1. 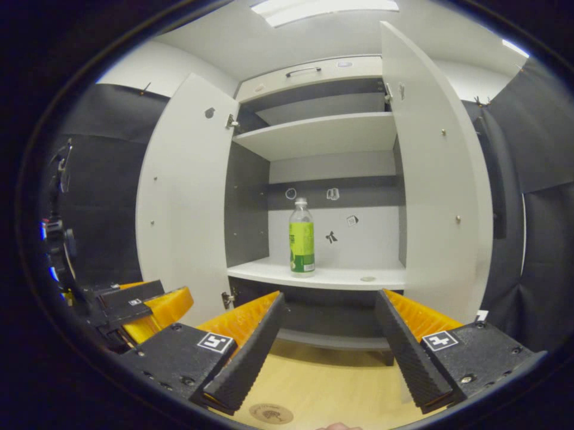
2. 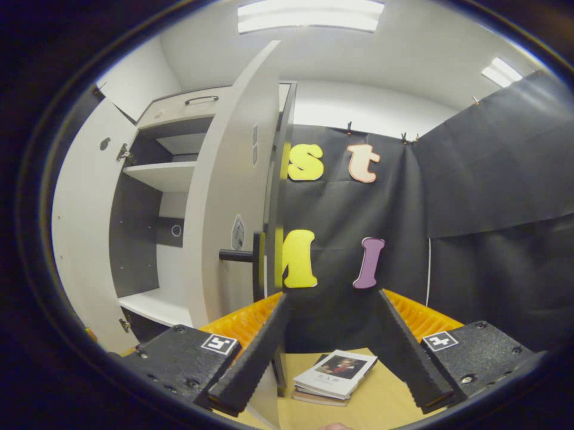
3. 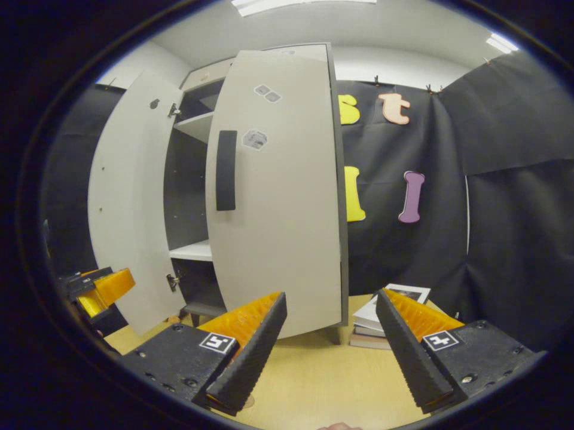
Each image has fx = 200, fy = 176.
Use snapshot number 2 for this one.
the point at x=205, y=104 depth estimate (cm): 42.8
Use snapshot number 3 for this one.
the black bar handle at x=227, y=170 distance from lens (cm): 31.8
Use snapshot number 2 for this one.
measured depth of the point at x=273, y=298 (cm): 13.9
